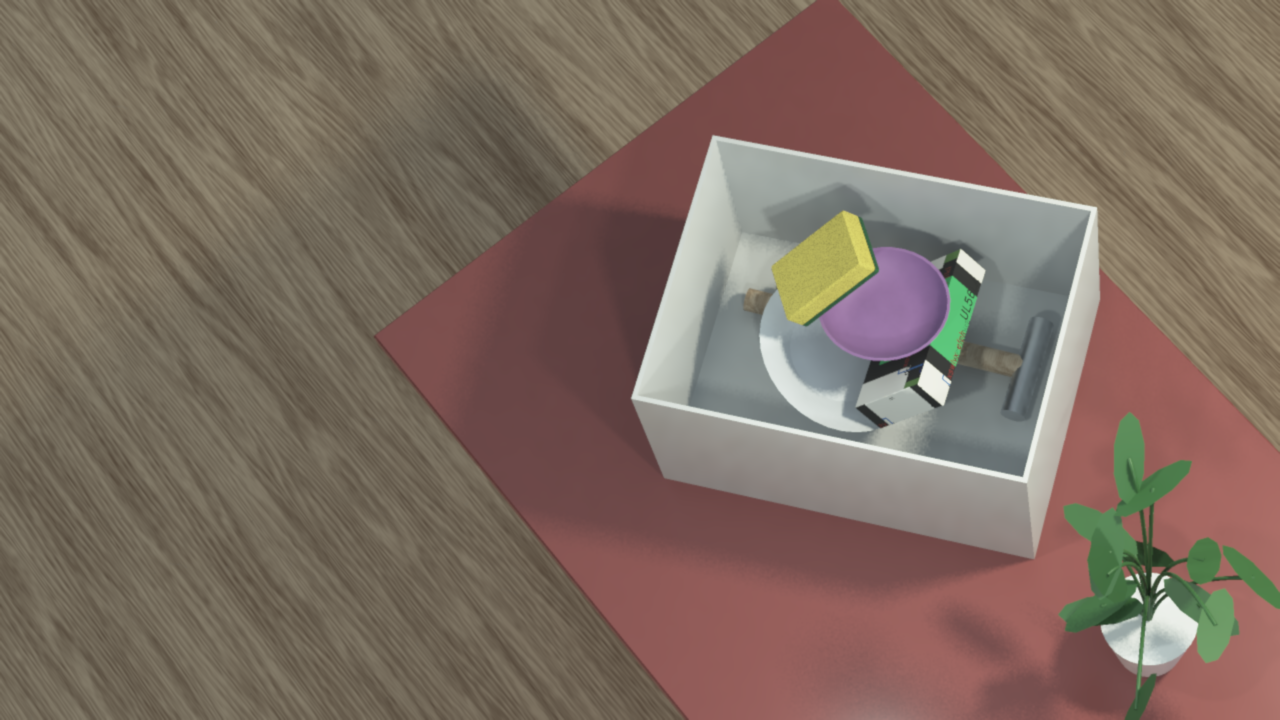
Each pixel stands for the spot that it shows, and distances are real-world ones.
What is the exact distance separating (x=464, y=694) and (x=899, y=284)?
42.40 inches

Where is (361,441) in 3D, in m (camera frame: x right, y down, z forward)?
(-0.380, 0.111, 3.980)

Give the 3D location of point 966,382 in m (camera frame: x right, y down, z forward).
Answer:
(0.345, 0.024, 3.076)

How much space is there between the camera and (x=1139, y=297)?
388.5 cm

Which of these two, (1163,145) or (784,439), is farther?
(1163,145)

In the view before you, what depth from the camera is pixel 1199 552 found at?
8.777 feet

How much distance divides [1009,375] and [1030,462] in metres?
0.271

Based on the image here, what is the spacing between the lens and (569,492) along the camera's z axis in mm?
3100

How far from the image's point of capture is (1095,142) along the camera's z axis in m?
3.985

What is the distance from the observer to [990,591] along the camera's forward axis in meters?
2.984

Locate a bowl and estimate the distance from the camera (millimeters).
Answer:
(891, 309), 2995 millimeters

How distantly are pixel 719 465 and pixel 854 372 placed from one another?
17.8 cm

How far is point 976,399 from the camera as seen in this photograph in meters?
3.066

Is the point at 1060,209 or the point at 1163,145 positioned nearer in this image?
the point at 1060,209

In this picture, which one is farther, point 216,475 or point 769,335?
point 216,475

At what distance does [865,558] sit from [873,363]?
0.202 metres

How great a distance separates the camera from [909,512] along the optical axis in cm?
296.6

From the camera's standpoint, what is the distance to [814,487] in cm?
297.9
